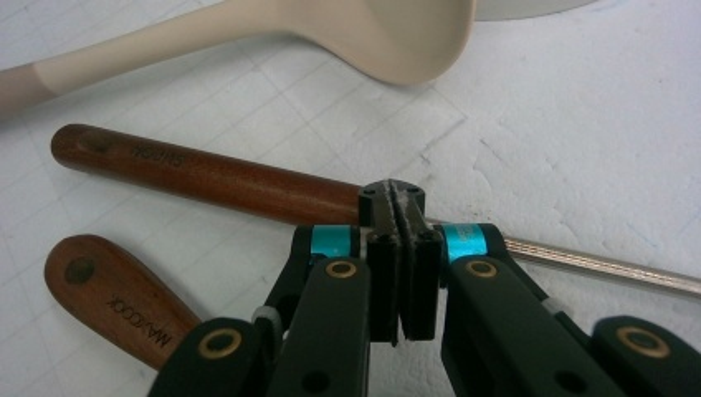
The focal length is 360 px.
**What's the depth to the surface at (412, 100)? Give it in centimetres.**
about 14.3cm

**Say the depth of the surface at (399, 76). Give it in centimetres.**
about 14.1cm

**From the camera, how far is the surface at (295, 255)? Give it in centimetres.**
about 8.1cm

**how far is the surface at (399, 76) from the surface at (614, 37) in real life
Give it in centimetres.**
about 9.0cm

**The surface at (23, 331) to the surface at (476, 172), how far? Give it in centimetres.**
about 16.8cm

**What's the range from the camera to the surface at (639, 103)? Give it in centimetres.**
about 13.3cm

**Let me know the depth of the surface at (476, 172). Give it in centimetres.**
about 12.9cm

